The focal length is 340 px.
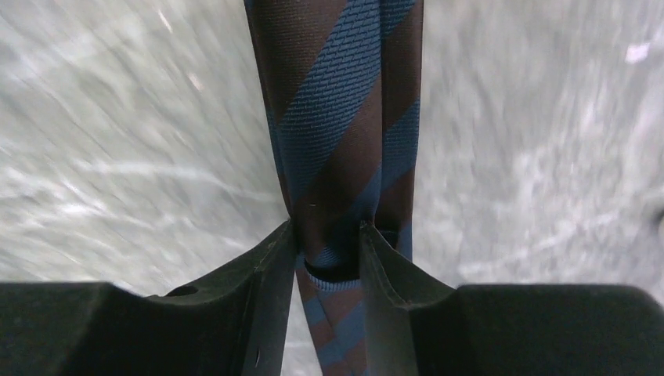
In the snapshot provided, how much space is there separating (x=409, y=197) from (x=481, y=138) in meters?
0.04

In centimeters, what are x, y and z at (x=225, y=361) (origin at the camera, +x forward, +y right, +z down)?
(6.1, -2.0, 3.2)

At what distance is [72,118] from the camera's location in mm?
110

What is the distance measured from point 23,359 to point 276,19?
89 millimetres

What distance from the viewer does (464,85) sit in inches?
4.70

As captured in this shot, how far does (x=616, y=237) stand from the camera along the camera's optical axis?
187 millimetres

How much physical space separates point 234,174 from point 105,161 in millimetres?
45

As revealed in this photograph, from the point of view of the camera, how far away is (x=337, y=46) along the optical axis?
0.10 m

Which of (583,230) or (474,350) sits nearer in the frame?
(474,350)

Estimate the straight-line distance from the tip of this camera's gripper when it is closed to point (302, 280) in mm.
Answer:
33

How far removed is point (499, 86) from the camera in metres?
0.12

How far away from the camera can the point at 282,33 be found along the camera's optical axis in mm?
94

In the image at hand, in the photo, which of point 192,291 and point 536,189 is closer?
point 192,291

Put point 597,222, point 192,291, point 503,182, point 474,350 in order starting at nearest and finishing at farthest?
point 474,350, point 192,291, point 503,182, point 597,222

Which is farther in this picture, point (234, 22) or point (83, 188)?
point (83, 188)

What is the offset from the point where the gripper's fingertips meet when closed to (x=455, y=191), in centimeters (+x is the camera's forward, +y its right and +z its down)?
(0.2, 5.8, -1.6)

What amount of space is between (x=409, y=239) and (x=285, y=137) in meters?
0.08

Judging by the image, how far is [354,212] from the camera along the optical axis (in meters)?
0.13

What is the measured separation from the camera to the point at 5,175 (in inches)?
4.71

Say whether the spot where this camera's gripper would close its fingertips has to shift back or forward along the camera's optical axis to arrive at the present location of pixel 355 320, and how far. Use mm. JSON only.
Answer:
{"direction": "forward", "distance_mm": 20}

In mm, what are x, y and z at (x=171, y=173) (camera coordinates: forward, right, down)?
(127, -63, -5)

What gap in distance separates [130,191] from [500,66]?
0.14 metres

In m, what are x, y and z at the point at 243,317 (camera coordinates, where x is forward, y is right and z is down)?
(0.069, -0.019, 0.027)

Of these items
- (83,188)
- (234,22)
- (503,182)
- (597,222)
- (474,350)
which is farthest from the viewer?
(597,222)

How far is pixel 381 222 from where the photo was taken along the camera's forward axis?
14.5cm

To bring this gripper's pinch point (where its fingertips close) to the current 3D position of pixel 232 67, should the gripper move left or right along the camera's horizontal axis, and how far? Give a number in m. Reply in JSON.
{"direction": "left", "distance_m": 0.027}

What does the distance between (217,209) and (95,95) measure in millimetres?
58
